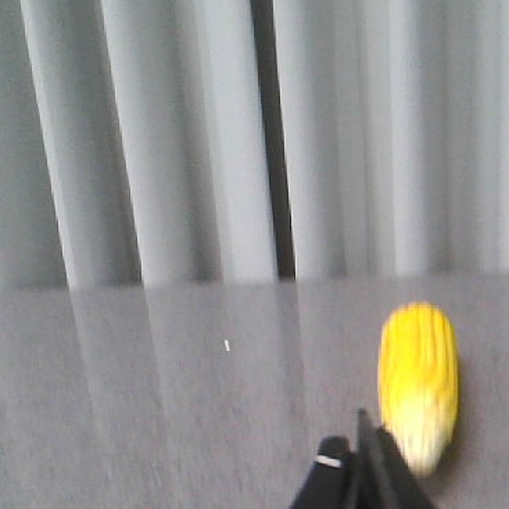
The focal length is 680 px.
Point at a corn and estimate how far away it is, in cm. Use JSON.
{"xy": [418, 348], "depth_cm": 42.1}
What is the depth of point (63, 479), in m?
0.380
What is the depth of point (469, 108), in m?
0.709
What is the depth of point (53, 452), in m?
0.411
